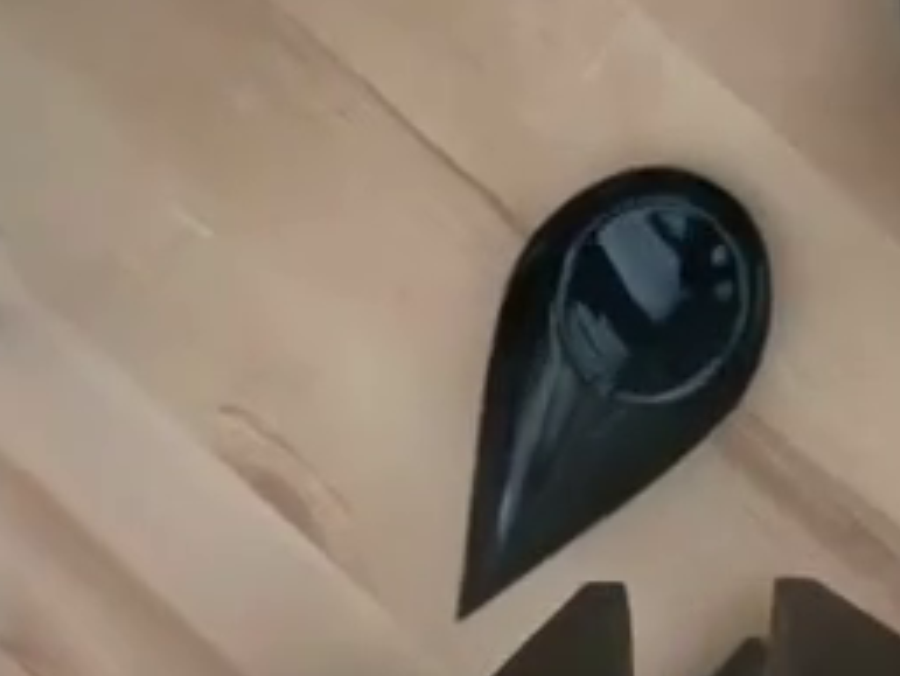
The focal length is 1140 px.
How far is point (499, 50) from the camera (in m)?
0.224
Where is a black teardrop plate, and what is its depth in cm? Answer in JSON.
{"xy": [614, 355], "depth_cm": 22.3}
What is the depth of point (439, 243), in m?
0.238
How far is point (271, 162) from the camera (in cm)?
24.2
